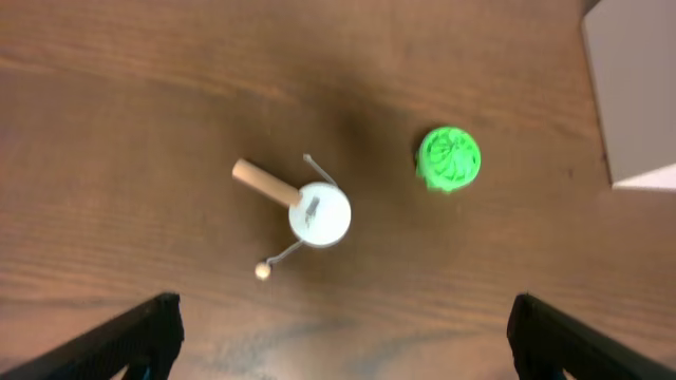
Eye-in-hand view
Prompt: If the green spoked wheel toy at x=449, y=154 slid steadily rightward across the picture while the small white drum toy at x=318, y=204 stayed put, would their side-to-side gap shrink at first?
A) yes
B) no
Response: B

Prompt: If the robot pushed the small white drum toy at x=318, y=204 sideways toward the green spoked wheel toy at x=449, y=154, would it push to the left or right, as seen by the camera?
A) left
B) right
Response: B

